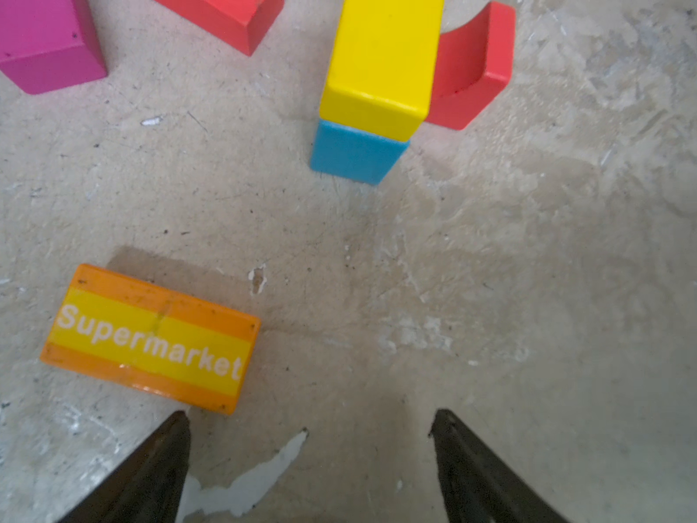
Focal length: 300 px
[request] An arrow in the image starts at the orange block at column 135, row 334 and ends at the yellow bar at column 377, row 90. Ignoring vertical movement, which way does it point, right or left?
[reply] right
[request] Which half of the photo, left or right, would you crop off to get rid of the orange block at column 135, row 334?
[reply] left
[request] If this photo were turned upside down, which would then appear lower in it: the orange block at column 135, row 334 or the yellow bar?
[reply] the yellow bar
